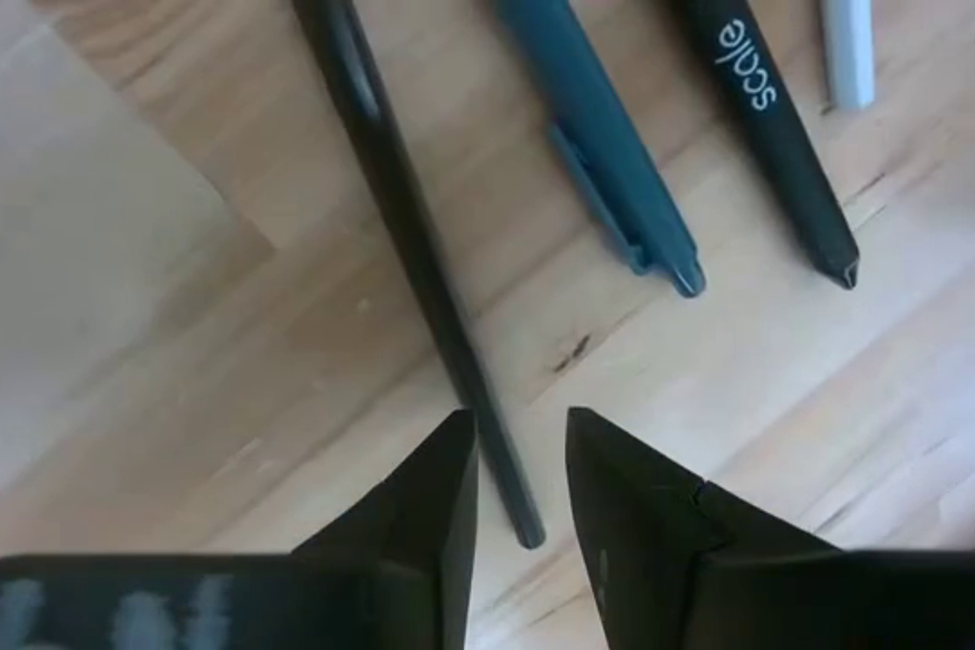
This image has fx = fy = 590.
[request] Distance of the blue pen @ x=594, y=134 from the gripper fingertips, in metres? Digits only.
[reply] 0.053
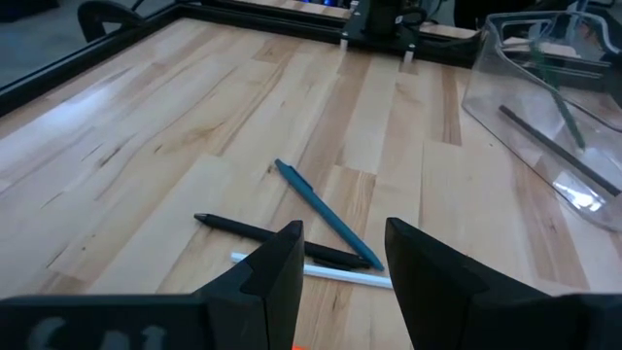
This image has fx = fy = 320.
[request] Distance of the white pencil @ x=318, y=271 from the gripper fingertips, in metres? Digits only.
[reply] 0.133
